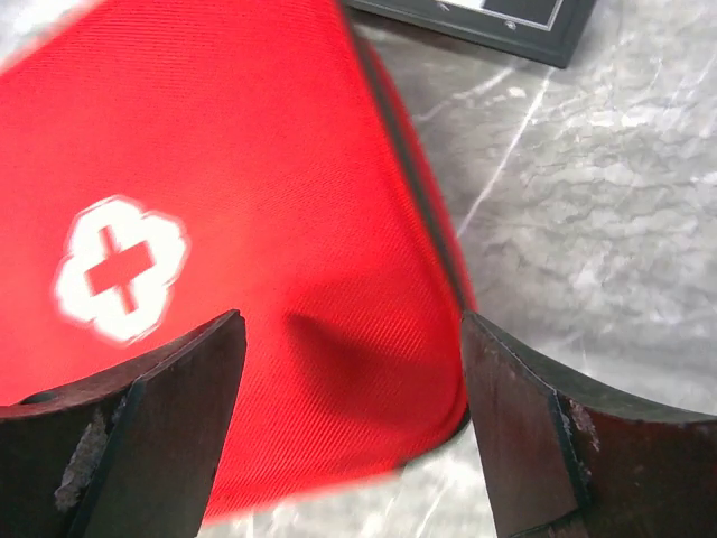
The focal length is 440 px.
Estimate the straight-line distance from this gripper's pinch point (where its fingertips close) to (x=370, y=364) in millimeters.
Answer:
19

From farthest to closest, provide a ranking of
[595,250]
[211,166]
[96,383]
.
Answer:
1. [595,250]
2. [211,166]
3. [96,383]

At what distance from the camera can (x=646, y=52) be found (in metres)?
0.22

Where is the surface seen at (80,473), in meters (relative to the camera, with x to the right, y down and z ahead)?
(-0.043, 0.031, 0.065)

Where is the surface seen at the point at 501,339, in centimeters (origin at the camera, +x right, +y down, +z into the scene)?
(3.5, 1.9, 11.6)

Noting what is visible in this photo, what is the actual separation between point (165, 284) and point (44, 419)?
0.13 m

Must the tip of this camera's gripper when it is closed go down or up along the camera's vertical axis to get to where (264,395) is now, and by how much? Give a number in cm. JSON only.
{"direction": "down", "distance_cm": 2.9}

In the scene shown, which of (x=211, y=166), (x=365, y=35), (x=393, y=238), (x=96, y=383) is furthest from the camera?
(x=365, y=35)

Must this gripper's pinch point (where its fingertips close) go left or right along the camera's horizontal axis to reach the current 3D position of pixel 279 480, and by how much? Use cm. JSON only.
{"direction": "left", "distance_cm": 2.8}

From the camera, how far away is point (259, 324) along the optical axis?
16.5cm

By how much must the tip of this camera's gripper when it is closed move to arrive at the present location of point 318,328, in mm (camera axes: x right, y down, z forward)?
(-12, 4, 10)

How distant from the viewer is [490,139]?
9.51 inches

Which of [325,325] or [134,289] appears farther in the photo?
[134,289]

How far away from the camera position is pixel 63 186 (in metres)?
0.20

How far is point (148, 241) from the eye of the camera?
18.3cm

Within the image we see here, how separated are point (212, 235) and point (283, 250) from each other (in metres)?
0.04

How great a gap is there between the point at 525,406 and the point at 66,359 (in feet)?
0.66

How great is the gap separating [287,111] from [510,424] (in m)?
0.13

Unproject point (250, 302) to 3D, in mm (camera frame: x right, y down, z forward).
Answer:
(-44, 13, 166)

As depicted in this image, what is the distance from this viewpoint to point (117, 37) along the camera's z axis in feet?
0.60

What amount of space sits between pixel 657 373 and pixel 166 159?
257 mm

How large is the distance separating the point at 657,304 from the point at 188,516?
22.9 cm

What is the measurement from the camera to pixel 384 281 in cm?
15.5

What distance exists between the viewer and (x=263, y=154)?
17.2 cm

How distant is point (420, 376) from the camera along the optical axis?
15.6 centimetres

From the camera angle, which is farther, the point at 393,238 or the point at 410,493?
the point at 410,493

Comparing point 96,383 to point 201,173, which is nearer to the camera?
point 96,383
